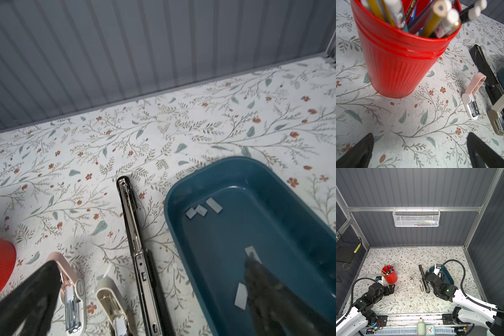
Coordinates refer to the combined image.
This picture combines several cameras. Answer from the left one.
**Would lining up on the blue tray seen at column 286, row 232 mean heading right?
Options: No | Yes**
Yes

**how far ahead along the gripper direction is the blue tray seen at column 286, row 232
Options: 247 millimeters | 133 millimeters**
133 millimeters

